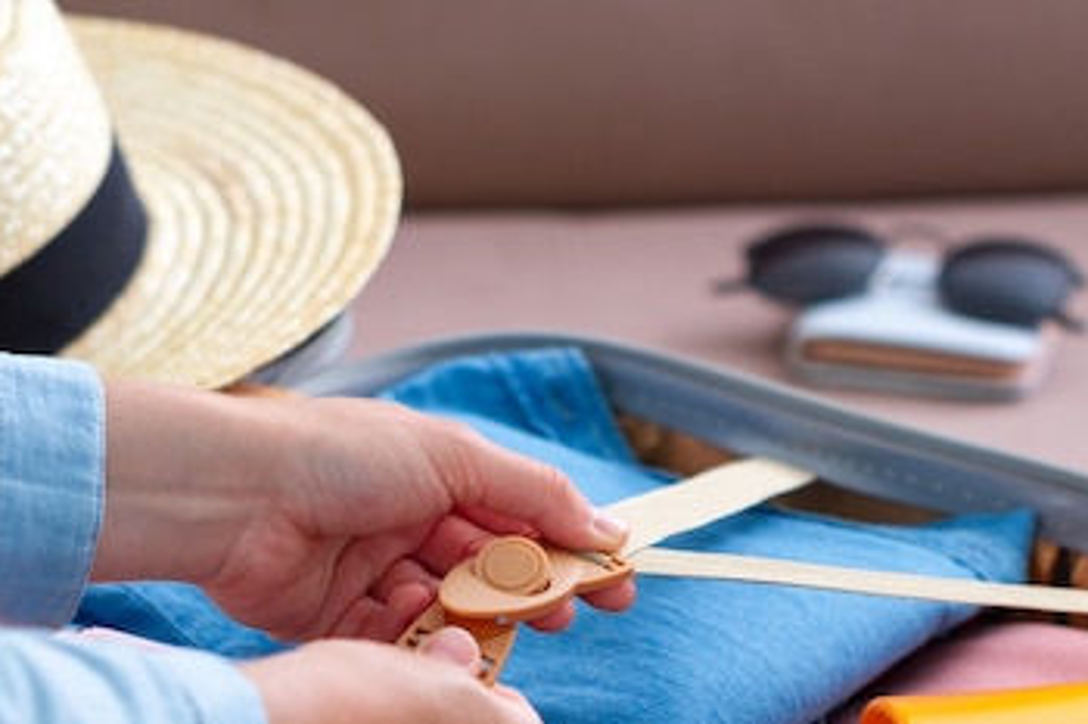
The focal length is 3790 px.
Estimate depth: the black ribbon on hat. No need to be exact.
1.4 meters
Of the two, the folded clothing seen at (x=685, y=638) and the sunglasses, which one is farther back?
The sunglasses
